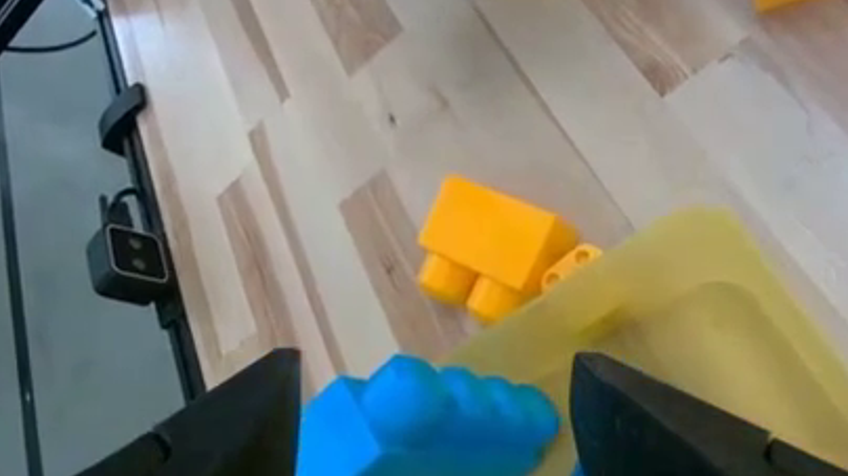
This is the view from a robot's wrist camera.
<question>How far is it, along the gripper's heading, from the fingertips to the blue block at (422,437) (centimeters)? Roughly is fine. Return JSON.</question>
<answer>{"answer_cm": 9}</answer>
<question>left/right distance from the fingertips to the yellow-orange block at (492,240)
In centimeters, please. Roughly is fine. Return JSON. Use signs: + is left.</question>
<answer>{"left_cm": -4}</answer>
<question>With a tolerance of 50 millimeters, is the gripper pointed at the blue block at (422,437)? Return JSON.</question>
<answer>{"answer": false}</answer>
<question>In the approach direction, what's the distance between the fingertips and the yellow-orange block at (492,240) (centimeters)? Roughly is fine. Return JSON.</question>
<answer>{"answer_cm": 21}</answer>
